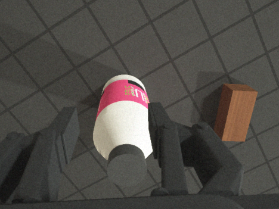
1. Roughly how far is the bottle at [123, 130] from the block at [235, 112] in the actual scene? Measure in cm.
18.2
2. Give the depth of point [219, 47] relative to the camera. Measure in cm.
29.5
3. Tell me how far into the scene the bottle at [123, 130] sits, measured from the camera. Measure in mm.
188
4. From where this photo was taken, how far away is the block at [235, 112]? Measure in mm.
303
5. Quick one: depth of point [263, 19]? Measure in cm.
28.5
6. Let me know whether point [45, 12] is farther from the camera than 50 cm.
nope
